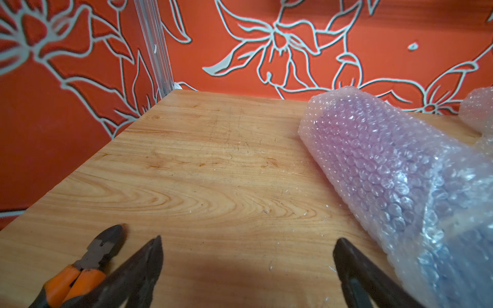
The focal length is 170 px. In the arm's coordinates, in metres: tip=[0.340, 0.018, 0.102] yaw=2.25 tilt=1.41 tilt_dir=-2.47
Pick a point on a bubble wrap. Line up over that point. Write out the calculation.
Bubble wrap: at (413, 182)
Spot straight below the gripper: (245, 300)
Offset right in the picture ≈ 0.139 m
Offset up in the picture ≈ 0.054 m
Picture right, in the arm's axes = (cos(yaw), sin(yaw)) = (cos(2.25), sin(2.25)) = (-0.628, 0.778)
Picture up, in the arm's axes = (-sin(yaw), cos(yaw)) = (-0.778, -0.628)
Move = offset right × picture right + offset up × picture up = 0.139 × (-0.628, 0.778) + 0.054 × (-0.778, -0.628) = (-0.129, 0.074) m
New position = tip + move = (0.340, 0.018) + (-0.129, 0.074) = (0.211, 0.092) m
Distance to move = √((-0.129)² + 0.074²) = 0.149 m
Lined up to begin with (within 0.02 m)? 0.149 ≥ 0.02, so no
